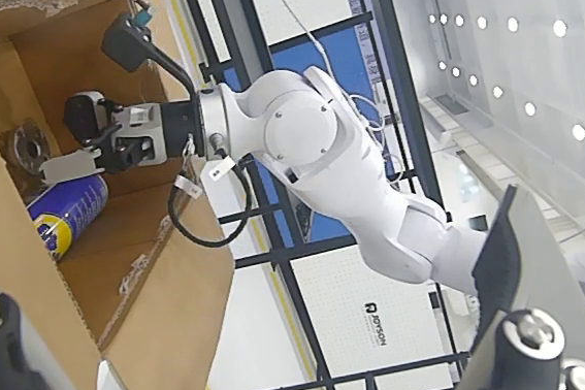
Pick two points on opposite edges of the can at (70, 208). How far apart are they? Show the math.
Physical size ≈ 5.3 cm
Endpoints: (52, 185), (86, 227)
Size in pixels = sqrt((86 - 52)^2 + (227 - 185)^2) = 54 px
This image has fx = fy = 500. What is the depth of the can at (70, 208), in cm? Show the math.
Depth = focal length * physical size / size in pixels = 500 * 5.3 / 54 = 49.1 cm
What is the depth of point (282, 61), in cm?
324.1
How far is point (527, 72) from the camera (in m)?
5.76
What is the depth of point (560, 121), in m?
5.55
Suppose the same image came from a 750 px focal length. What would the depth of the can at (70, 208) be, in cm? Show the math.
Depth = focal length * physical size / size in pixels = 750 * 5.3 / 54 = 73.6 cm
